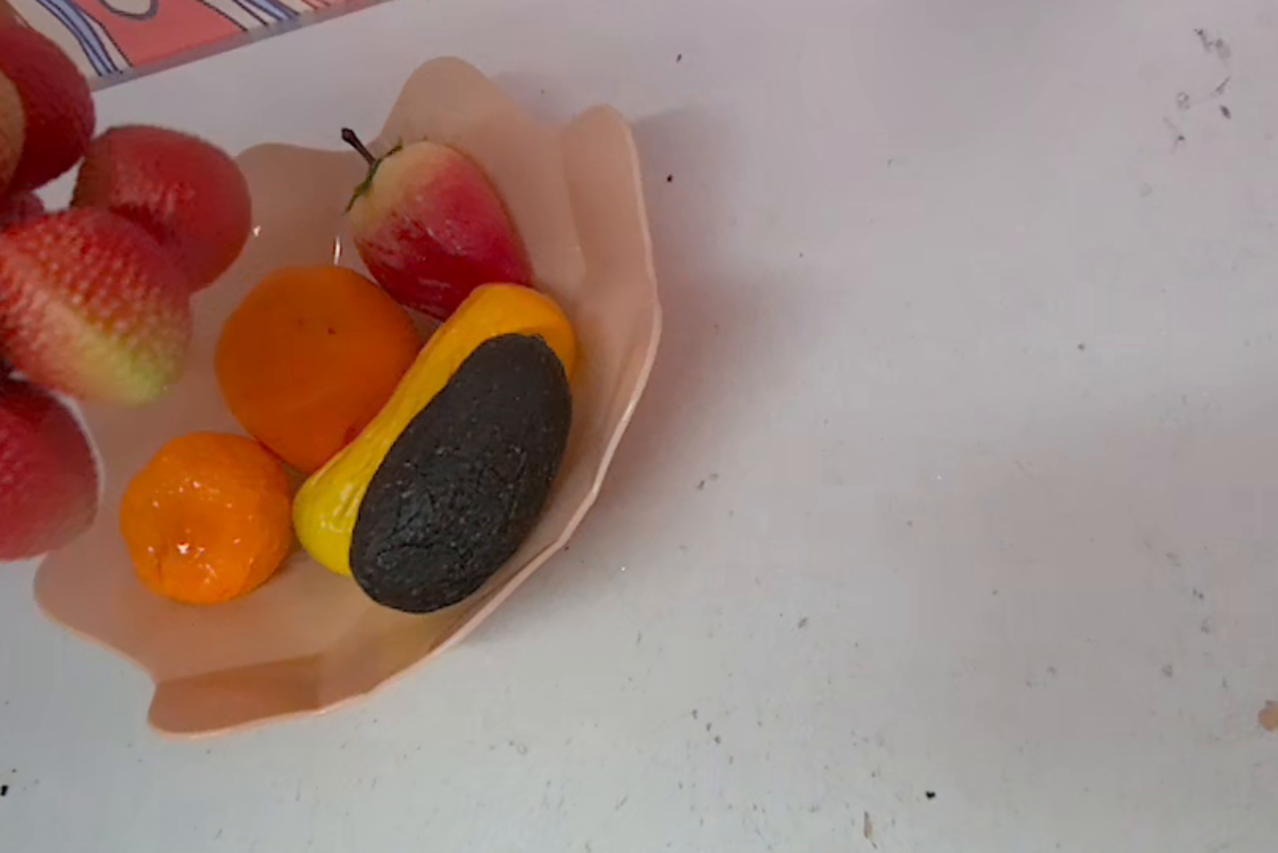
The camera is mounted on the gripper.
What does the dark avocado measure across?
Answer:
4.9 cm
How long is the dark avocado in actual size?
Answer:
9.2 cm
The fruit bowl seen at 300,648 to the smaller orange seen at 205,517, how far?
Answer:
5.4 cm
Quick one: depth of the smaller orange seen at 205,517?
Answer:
37.1 cm
